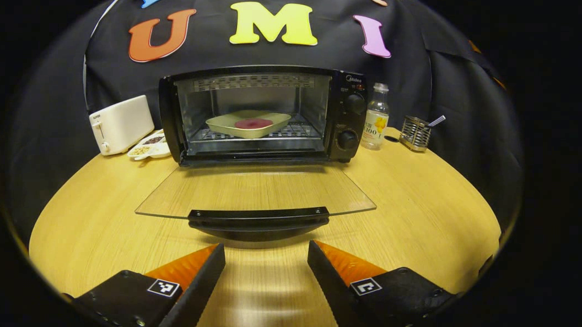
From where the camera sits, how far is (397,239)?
179 millimetres

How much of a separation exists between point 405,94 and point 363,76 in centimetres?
67.9

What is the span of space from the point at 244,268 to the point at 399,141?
0.59 metres

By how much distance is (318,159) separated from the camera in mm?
315

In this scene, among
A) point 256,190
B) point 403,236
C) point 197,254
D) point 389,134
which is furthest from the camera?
point 389,134

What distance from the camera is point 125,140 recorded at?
1.058 feet

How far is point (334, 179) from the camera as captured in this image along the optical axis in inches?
11.75

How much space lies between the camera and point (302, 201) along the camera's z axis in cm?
24.5

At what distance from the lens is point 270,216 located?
0.15 meters

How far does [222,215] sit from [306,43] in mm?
717

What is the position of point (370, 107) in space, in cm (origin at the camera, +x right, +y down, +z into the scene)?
(19.6, -15.3, 37.6)

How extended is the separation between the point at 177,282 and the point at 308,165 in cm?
29.9

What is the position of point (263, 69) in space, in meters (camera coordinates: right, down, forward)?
(-0.035, -0.155, 0.220)

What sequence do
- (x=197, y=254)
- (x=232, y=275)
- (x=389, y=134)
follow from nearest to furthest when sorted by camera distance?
(x=197, y=254) < (x=232, y=275) < (x=389, y=134)

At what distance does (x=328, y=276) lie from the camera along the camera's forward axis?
9.2cm

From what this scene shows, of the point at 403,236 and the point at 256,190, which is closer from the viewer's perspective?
the point at 403,236

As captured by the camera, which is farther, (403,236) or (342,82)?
(342,82)

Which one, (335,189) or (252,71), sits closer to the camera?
(252,71)

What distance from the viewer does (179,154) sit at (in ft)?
0.90

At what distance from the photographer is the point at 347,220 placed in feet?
0.70

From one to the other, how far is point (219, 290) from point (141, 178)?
29.8 centimetres

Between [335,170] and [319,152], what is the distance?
49 millimetres

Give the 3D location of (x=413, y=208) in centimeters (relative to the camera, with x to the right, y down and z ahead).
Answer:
(20.9, 8.0, 23.5)
